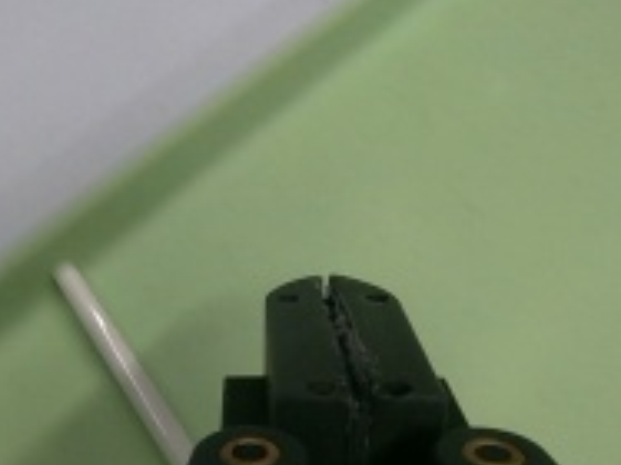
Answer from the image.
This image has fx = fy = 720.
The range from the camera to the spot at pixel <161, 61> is 0.17 metres.
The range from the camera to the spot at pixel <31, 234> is 0.14 metres.
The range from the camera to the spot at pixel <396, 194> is 0.16 metres.
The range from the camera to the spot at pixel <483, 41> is 0.19 metres.
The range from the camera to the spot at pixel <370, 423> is 0.07 metres.
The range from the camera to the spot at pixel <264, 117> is 0.16 metres.
